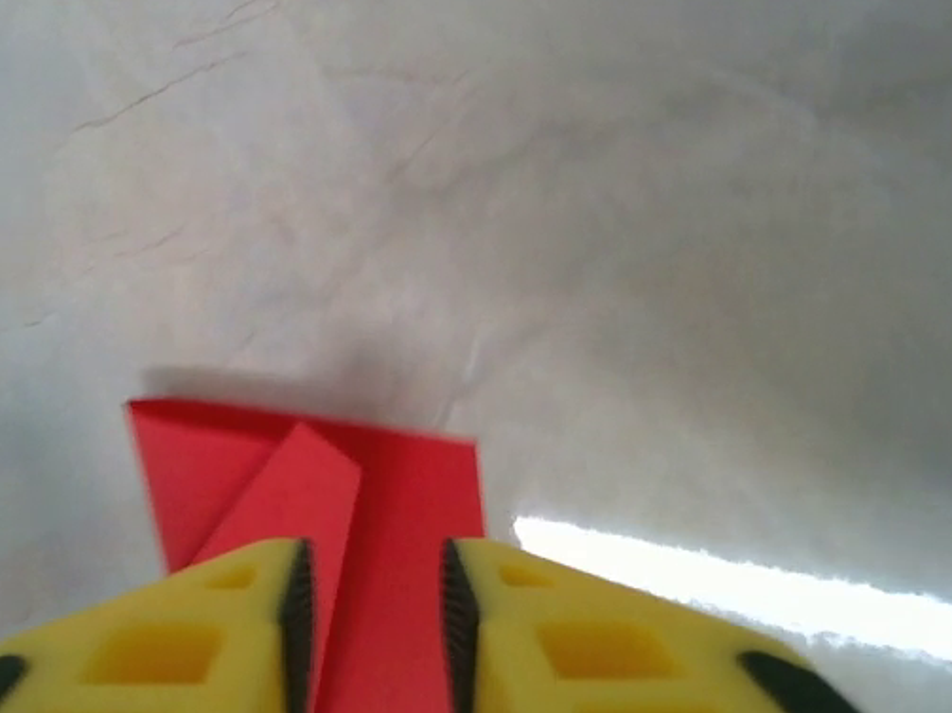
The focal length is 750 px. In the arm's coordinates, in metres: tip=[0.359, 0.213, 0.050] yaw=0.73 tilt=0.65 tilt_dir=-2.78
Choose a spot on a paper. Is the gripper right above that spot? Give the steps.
Paper: pixel (413, 492)
Where the gripper would land: (523, 450)
Offset right in the picture ≈ -0.021 m
Offset up in the picture ≈ -0.013 m
Picture right, in the arm's axes = (cos(yaw), sin(yaw)) = (cos(0.73), sin(0.73)) = (0.745, 0.667)
Picture up, in the arm's axes = (-sin(yaw), cos(yaw)) = (-0.667, 0.745)
Move = offset right × picture right + offset up × picture up = -0.021 × (0.745, 0.667) + (-0.013) × (-0.667, 0.745) = (-0.007, -0.024) m
New position = tip + move = (0.359, 0.213) + (-0.007, -0.024) = (0.352, 0.189) m
Distance to move = √((-0.007)² + (-0.024)²) = 0.025 m
Lined up (within 0.02 m)? 0.025 ≥ 0.02, so no
